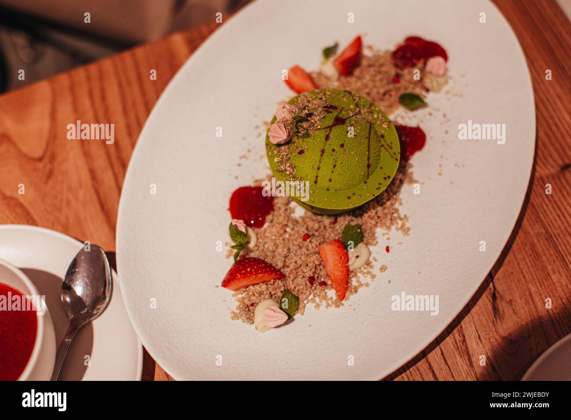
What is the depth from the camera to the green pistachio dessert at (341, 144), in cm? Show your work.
Edges: (265, 151), (400, 151)
Physical size parallel to the image plane ≈ 9.5 cm
Size in pixels = 400 - 265 = 135 px
Focal length ≈ 590 px
Distance from the camera = focal length · physical size / size in pixels = 590 · 9.5 / 135 = 41.5 cm
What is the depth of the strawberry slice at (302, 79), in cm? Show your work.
Edges: (292, 66), (314, 90)
Physical size parallel to the image plane ≈ 2.6 cm
Size in pixels = √((314 - 292)² + (90 - 66)²) = 33 px
Distance from the camera = focal length · physical size / size in pixels = 590 · 2.6 / 33 = 46.5 cm
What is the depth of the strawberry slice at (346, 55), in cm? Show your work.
Edges: (362, 40), (334, 68)
Physical size parallel to the image plane ≈ 3.2 cm
Size in pixels = √((362 - 334)² + (68 - 40)²) = 40 px
Distance from the camera = focal length · physical size / size in pixels = 590 · 3.2 / 40 = 47.2 cm
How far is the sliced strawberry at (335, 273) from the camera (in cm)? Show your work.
Edges: (323, 243), (343, 300)
Physical size parallel to the image plane ≈ 4.1 cm
Size in pixels = √((343 - 323)² + (300 - 243)²) = 60 px
Distance from the camera = focal length · physical size / size in pixels = 590 · 4.1 / 60 = 40.3 cm
